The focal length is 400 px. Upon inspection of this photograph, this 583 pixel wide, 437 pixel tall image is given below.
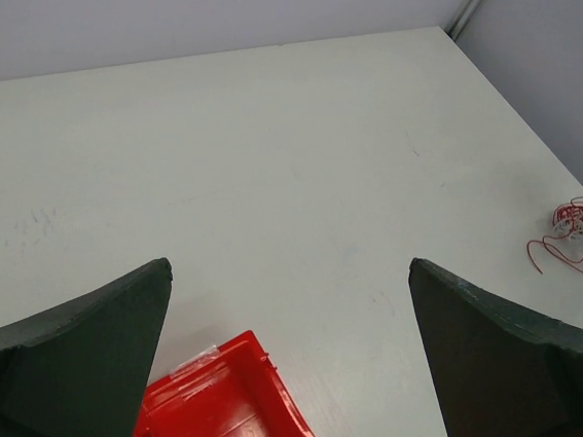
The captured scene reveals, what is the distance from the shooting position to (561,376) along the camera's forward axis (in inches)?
2.57

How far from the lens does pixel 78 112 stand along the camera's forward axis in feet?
1.778

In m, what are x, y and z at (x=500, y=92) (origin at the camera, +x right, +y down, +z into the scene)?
(0.449, -0.272, 0.860)

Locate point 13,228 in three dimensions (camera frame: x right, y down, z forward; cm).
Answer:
(-30.7, 1.1, 44.3)

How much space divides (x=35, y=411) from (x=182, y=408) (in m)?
0.359

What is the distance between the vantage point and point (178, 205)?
0.507 m

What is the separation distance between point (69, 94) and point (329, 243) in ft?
1.348

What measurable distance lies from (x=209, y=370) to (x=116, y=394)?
1.071 ft

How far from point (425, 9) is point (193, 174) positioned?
2.016ft

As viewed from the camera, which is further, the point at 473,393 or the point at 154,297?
the point at 154,297

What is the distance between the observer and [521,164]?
70.9cm

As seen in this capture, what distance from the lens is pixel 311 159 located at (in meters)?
0.596

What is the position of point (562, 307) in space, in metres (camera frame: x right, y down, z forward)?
(0.387, 0.128, 0.566)

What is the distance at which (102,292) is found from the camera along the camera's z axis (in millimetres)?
107

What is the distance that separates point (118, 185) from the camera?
50.1 cm

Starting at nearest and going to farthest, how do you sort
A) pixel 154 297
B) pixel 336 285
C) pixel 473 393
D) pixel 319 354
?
pixel 473 393 → pixel 154 297 → pixel 319 354 → pixel 336 285

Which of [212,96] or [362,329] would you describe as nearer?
[362,329]

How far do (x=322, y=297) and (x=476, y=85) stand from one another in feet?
1.904

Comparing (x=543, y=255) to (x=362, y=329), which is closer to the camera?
(x=362, y=329)

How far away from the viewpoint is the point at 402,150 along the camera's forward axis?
65.3cm

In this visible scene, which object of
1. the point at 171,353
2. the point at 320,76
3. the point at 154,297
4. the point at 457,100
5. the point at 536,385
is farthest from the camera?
the point at 457,100

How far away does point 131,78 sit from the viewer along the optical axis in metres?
0.593

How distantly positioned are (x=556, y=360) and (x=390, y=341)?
438mm
